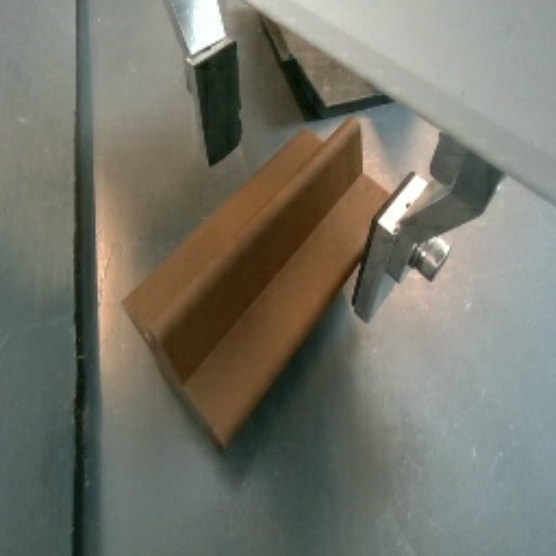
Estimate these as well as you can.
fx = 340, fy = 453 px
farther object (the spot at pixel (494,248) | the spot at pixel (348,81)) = the spot at pixel (348,81)
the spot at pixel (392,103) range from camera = 0.226m
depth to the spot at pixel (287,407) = 0.137m
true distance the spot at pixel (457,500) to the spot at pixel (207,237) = 0.118m
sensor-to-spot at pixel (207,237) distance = 0.128m
